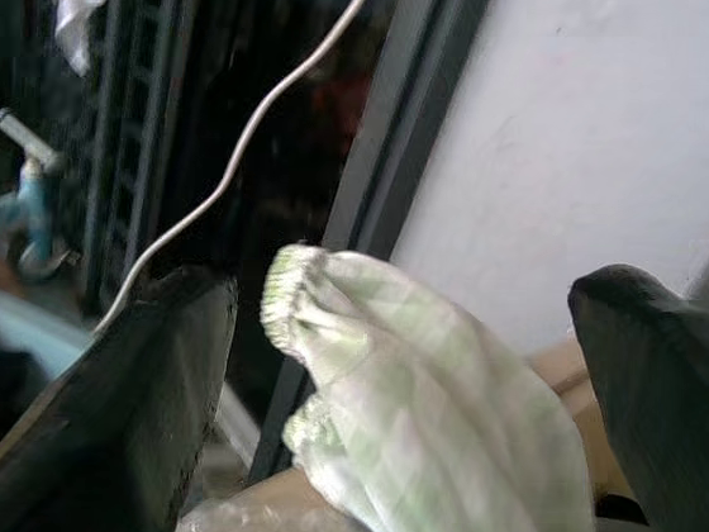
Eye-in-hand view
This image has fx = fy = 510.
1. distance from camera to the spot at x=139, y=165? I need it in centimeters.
The depth is 118.3 centimeters.
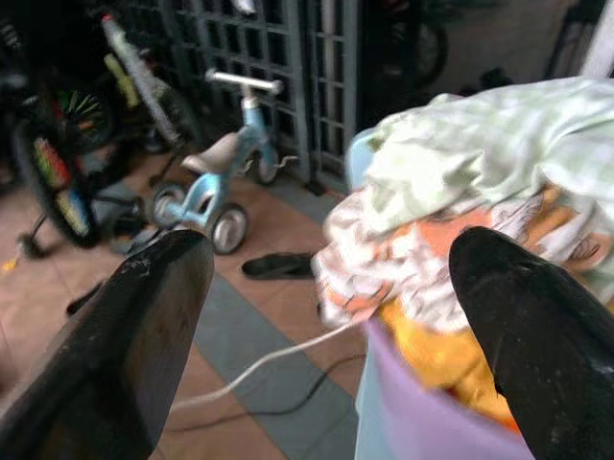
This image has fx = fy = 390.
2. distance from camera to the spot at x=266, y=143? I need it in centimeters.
The depth is 142.6 centimeters.
